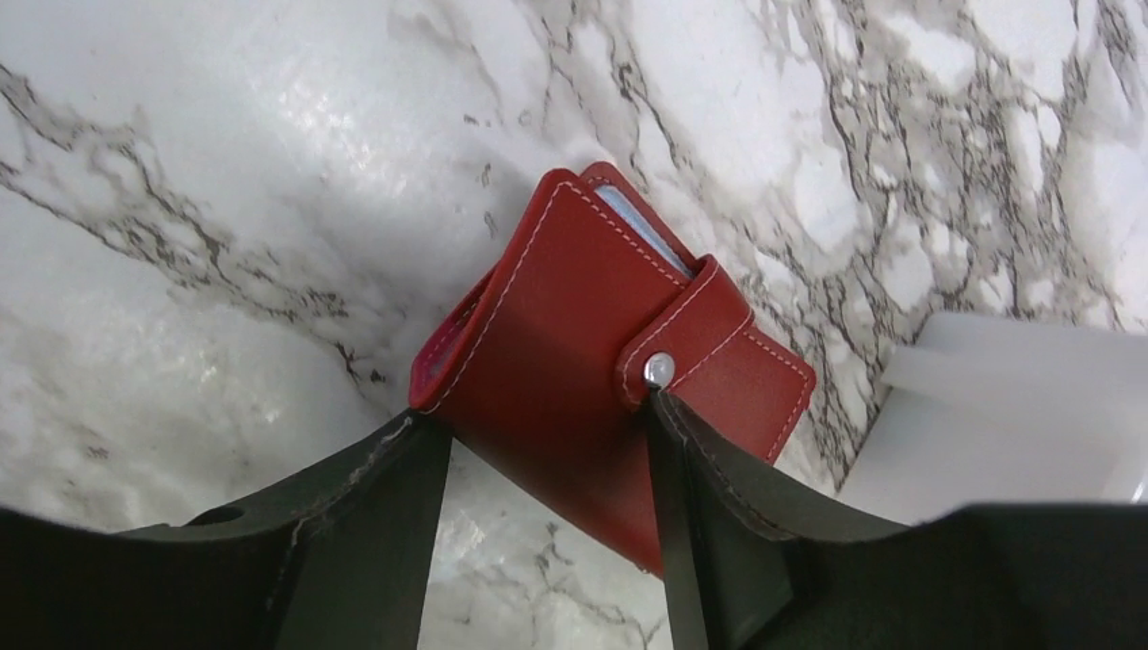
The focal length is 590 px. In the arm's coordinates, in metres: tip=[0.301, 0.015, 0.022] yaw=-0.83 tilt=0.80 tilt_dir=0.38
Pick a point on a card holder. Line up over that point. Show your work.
Card holder: pixel (600, 297)
Where the gripper would land: (551, 406)
Error right in the picture ≈ 0.009 m
Error up in the picture ≈ 0.028 m
Picture right, in the arm's axes = (cos(yaw), sin(yaw)) = (cos(-0.83), sin(-0.83)) = (0.675, -0.738)
Picture up, in the arm's axes = (-sin(yaw), cos(yaw)) = (0.738, 0.675)
Move = error right × picture right + error up × picture up = 0.009 × (0.675, -0.738) + 0.028 × (0.738, 0.675) = (0.027, 0.012) m
New position = tip + move = (0.301, 0.015) + (0.027, 0.012) = (0.328, 0.027) m
Length of the move = √(0.027² + 0.012²) = 0.030 m
Lined up already (within 0.02 m)? 0.030 ≥ 0.02, so no
